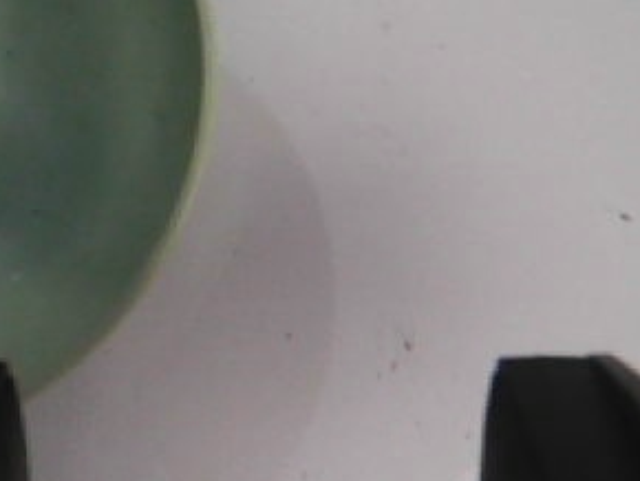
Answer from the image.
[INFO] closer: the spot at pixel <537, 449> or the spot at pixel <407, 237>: the spot at pixel <537, 449>
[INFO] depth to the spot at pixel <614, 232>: 26.4 centimeters
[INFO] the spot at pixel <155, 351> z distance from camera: 25.8 centimeters
